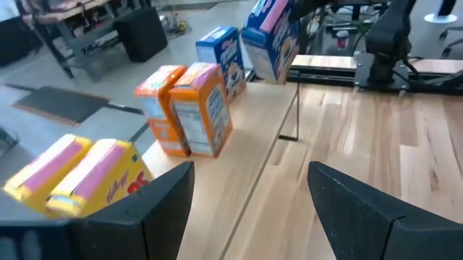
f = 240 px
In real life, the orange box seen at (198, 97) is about 13 centimeters long.
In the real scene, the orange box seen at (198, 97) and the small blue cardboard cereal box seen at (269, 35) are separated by 11 centimeters, point to point.
